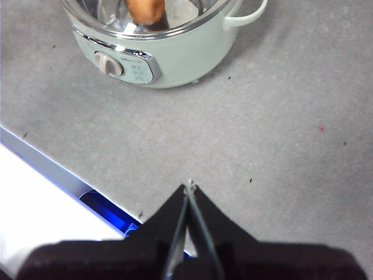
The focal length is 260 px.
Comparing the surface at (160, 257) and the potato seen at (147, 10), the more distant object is the potato seen at (147, 10).
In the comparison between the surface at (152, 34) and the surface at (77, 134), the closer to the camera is the surface at (152, 34).
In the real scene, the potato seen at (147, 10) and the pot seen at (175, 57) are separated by 8.8 centimetres, point to point.
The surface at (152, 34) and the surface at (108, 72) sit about 8.4 centimetres from each other.
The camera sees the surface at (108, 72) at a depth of 34.2 centimetres.
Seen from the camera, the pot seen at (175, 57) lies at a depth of 33.4 centimetres.
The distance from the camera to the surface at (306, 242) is 35.3 centimetres.
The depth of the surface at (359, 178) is 37.2 centimetres.
